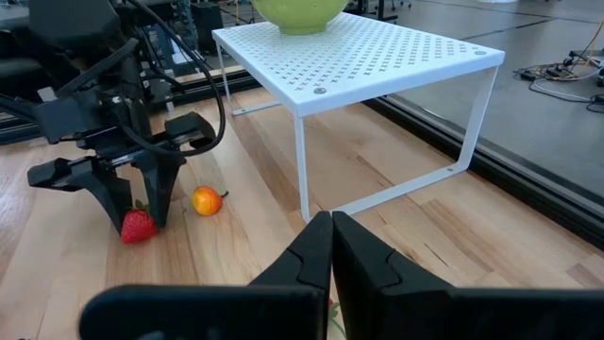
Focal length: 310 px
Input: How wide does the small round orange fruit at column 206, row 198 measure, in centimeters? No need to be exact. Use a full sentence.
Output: The small round orange fruit at column 206, row 198 has a width of 3 centimeters.
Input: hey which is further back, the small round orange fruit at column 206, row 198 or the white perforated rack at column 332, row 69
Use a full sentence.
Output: Of the pair the small round orange fruit at column 206, row 198 and the white perforated rack at column 332, row 69, the one farther out is the small round orange fruit.
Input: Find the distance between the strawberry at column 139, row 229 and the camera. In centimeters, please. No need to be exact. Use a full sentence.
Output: From the lens, the strawberry at column 139, row 229 is about 30 centimeters away.
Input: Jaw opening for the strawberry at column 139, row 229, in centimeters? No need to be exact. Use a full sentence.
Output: In reality, the strawberry at column 139, row 229 is 3 centimeters wide.
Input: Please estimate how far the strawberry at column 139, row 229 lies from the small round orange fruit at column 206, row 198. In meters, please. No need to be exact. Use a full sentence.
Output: Measured in 3D, the distance from the strawberry at column 139, row 229 to the small round orange fruit at column 206, row 198 is 0.07 meters.
